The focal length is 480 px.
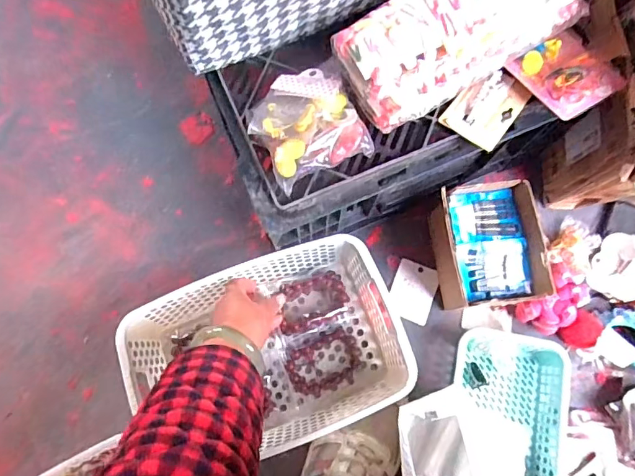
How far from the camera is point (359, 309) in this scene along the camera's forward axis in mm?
623

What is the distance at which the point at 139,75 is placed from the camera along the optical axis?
717mm

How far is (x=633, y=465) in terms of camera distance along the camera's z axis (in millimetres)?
563

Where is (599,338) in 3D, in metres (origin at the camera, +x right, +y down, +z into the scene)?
(0.349, 0.124, 0.595)

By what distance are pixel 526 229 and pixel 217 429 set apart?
1.269 feet

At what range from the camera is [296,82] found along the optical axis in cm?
46.4

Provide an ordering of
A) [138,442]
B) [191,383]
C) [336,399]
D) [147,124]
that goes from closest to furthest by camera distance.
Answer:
[138,442] → [191,383] → [336,399] → [147,124]

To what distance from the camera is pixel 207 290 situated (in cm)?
56.0

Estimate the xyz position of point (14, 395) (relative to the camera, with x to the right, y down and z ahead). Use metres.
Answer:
(-0.379, 0.197, 0.603)

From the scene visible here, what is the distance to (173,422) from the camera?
13.08 inches

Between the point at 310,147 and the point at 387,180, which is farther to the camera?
the point at 387,180

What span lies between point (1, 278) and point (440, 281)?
57.7 cm

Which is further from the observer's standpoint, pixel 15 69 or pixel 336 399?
pixel 15 69

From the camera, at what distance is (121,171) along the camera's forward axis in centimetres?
67.1

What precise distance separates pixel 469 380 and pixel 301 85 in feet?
1.336

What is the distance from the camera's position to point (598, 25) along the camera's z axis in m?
0.507

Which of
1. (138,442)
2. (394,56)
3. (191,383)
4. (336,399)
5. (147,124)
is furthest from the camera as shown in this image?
(147,124)

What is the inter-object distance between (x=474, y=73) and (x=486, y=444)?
43.3cm

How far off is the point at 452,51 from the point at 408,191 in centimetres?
19.9

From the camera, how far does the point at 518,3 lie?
0.424 m

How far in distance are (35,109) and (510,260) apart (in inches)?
26.21

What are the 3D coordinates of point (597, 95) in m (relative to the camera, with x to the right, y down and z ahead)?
(0.268, -0.137, 0.461)

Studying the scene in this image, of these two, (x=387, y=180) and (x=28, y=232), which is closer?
(x=387, y=180)
